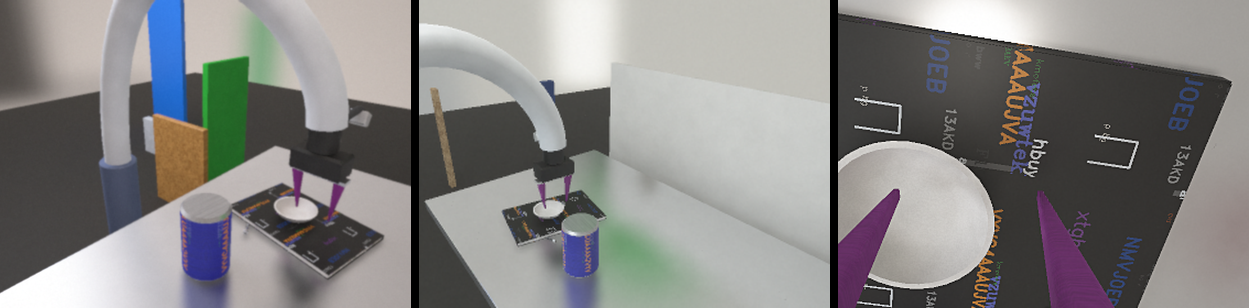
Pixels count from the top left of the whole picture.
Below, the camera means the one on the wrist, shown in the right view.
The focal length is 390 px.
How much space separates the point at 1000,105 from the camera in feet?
0.555

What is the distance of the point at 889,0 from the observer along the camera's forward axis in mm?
156

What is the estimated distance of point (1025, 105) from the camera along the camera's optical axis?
170 mm

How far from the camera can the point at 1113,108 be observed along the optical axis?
0.174 metres

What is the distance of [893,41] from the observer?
6.06 inches

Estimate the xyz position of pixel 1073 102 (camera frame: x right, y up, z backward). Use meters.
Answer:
(0.012, 0.022, -0.172)

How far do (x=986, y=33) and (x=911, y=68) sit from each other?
35mm

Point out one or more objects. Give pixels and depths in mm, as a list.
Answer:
- bowl [924,218]: 184 mm
- book [957,101]: 166 mm

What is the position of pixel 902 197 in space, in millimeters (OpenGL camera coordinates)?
(-67, -20, -179)

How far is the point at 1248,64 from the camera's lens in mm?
181

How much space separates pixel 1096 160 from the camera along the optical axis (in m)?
0.184

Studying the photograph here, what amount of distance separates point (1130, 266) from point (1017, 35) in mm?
131

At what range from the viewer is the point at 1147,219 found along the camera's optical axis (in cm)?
20.0
